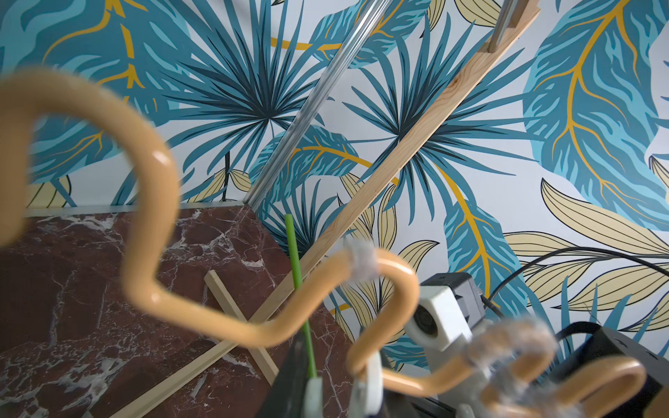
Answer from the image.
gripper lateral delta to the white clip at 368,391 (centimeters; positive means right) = 0.9
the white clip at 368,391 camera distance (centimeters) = 6.6
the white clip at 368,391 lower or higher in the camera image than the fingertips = lower
